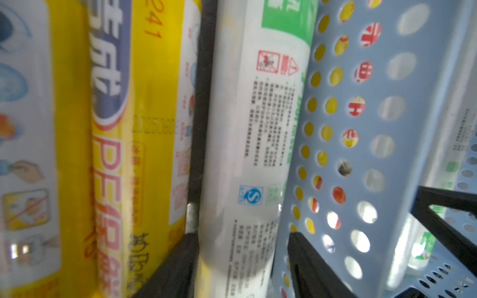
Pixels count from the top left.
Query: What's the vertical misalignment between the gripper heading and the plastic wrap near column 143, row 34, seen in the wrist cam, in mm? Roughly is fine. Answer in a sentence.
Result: The plastic wrap near column 143, row 34 is 94mm up.
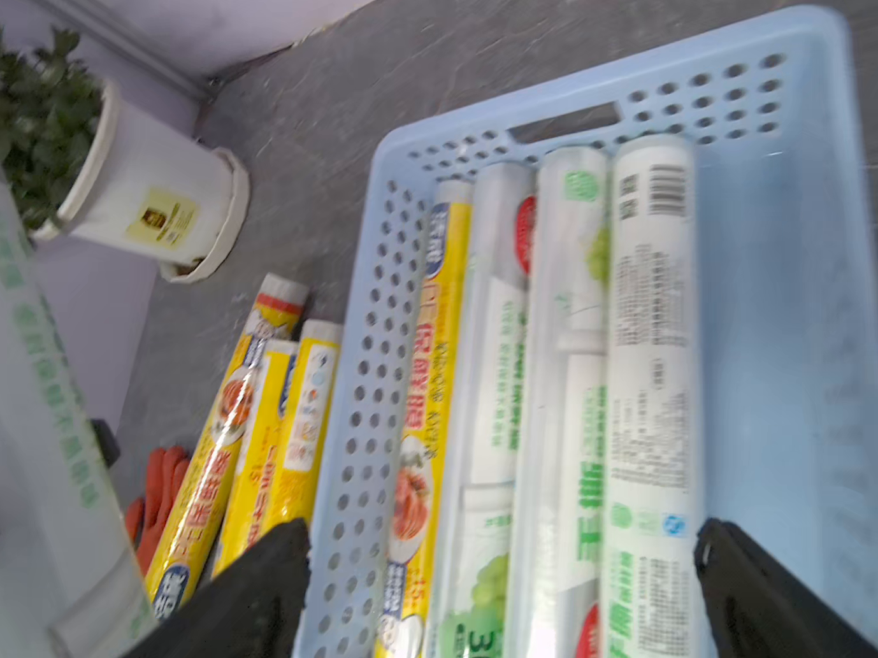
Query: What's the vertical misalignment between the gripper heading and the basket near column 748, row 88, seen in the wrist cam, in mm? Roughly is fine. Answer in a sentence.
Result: The basket is 85mm up.
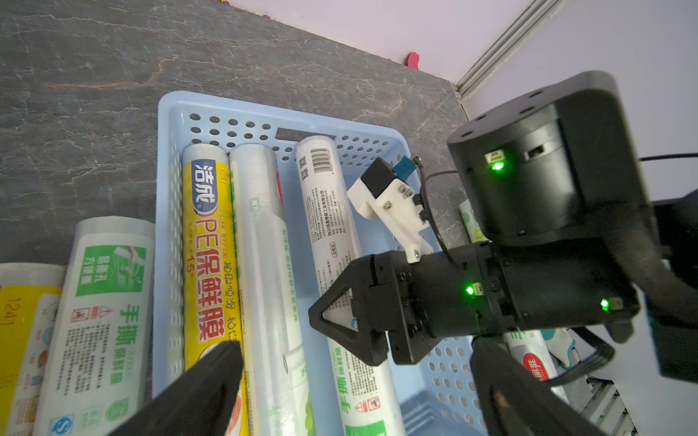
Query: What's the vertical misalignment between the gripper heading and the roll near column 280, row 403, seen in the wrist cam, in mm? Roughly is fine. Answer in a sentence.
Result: The roll near column 280, row 403 is 113mm down.
